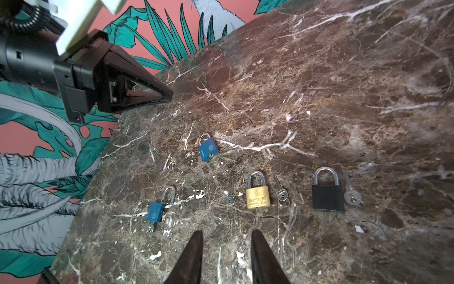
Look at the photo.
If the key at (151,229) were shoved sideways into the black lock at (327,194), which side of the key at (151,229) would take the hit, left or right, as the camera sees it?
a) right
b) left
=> a)
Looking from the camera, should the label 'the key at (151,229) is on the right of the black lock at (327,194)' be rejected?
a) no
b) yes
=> b)
